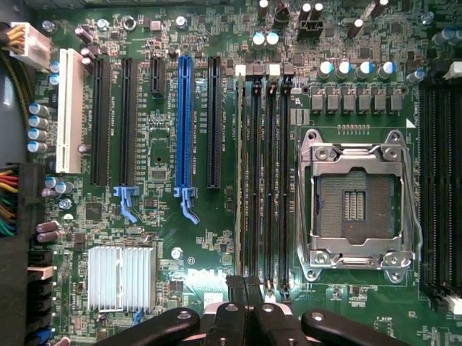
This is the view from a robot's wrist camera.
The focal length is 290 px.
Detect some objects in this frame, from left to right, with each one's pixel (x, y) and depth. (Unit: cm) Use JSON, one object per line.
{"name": "cylindrical capacitor", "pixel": [32, 146], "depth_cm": 20.1}
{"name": "cylindrical capacitor", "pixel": [35, 121], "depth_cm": 20.2}
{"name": "cylindrical capacitor", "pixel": [35, 108], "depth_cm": 20.2}
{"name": "cylindrical capacitor", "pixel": [35, 134], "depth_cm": 20.2}
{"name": "cylindrical capacitor", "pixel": [51, 225], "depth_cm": 20.3}
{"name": "white PCI slot", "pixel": [71, 88], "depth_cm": 19.7}
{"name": "cylindrical capacitor", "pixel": [82, 34], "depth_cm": 20.0}
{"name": "black PCIe slot", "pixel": [100, 114], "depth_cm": 20.3}
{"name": "black PCIe slot", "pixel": [129, 73], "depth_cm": 20.1}
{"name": "blue PCIe slot", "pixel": [183, 189], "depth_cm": 18.8}
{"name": "black PCIe slot", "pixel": [214, 100], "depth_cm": 19.7}
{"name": "cylindrical capacitor", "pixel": [272, 38], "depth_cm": 19.3}
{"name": "cylindrical capacitor", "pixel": [304, 13], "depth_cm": 19.1}
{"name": "cylindrical capacitor", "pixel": [325, 68], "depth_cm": 19.1}
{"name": "cylindrical capacitor", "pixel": [344, 68], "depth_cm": 19.0}
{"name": "cylindrical capacitor", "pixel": [354, 29], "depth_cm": 19.0}
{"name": "cylindrical capacitor", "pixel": [388, 68], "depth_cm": 18.8}
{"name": "cylindrical capacitor", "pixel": [446, 34], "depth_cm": 18.7}

